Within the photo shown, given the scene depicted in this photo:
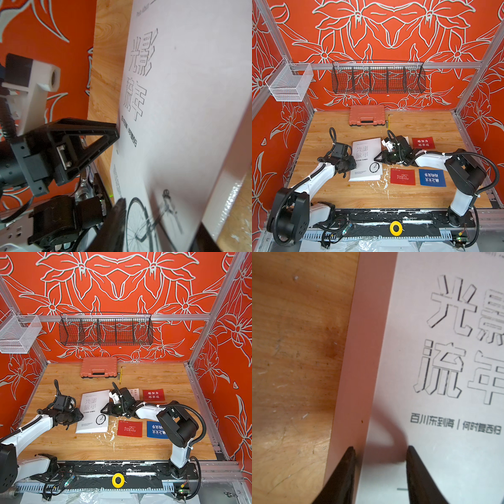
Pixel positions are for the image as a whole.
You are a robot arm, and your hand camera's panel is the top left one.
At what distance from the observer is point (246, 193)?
3.97 inches

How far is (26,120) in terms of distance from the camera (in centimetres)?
19.3

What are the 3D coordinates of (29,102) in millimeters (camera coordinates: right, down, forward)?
(-109, -26, 193)

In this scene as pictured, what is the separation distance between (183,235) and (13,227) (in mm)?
398

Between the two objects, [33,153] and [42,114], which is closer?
[33,153]

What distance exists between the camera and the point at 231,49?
1.71 inches

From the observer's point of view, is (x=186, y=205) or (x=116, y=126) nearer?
(x=186, y=205)

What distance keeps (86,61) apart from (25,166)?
0.46 meters

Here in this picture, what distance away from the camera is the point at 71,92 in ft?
1.90

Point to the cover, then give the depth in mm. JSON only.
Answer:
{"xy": [185, 109], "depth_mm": 67}

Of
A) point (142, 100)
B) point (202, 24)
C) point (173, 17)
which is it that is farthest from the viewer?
point (142, 100)

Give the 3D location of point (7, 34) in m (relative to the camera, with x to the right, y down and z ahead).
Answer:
(-0.318, -0.235, 0.461)

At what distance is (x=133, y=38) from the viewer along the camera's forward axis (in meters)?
0.16

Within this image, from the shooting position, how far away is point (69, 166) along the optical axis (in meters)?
0.19

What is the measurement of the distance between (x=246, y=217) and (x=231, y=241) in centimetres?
2.9

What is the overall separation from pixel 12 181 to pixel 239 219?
251mm

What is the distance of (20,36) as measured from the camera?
0.47m

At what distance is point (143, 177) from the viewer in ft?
0.38
